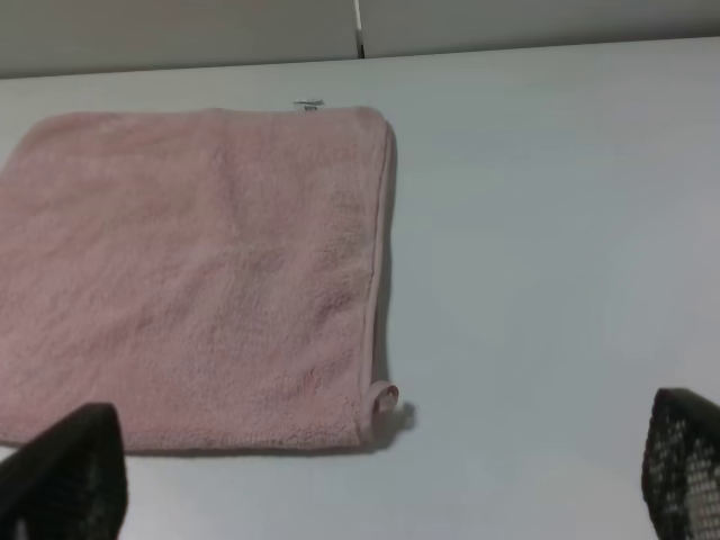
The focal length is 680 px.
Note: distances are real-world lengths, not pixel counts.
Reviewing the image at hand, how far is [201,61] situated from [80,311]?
315 mm

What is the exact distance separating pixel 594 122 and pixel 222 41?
352 millimetres

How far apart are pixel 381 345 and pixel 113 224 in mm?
237

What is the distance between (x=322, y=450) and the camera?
40.3 centimetres

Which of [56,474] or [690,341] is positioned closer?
[56,474]

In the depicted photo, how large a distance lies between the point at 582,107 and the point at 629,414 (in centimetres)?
29.6

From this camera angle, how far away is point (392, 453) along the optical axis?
1.300ft

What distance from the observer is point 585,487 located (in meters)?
0.37

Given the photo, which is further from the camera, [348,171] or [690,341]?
[348,171]

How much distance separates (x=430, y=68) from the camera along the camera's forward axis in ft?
2.13

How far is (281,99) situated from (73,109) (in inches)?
7.87

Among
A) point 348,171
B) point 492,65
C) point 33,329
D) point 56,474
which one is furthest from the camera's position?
point 492,65

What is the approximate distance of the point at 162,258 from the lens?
50.1cm

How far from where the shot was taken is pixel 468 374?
1.398 feet

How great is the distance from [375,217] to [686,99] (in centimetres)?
29.5

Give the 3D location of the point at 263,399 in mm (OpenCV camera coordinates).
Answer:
(-60, 78, 416)

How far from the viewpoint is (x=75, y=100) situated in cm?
67.1

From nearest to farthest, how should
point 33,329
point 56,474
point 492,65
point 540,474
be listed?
point 56,474
point 540,474
point 33,329
point 492,65

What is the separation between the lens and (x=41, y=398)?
0.43 meters

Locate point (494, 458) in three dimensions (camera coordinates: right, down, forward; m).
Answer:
(0.075, 0.106, 0.389)

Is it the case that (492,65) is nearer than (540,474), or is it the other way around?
(540,474)

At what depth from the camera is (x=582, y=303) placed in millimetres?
454

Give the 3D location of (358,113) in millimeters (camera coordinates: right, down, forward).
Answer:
(-3, -137, 596)
